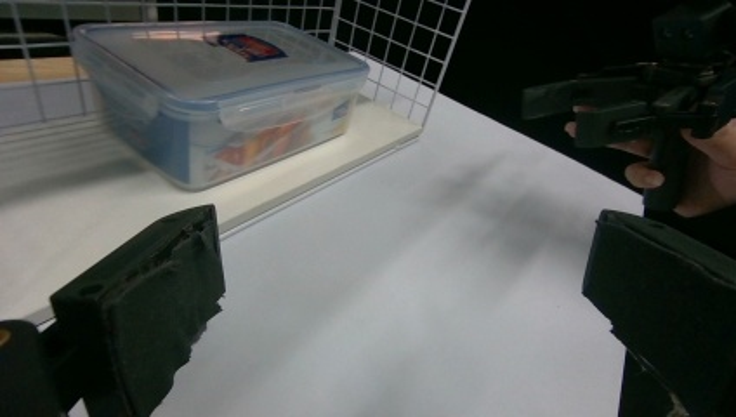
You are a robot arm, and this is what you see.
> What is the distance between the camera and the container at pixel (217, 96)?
That's 22.1 centimetres.
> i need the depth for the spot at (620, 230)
The depth is 7.8 centimetres.
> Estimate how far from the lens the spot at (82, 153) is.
It's 25.3 centimetres away.
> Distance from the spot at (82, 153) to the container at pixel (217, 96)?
~11.4 centimetres
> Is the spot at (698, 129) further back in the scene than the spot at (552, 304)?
Nope
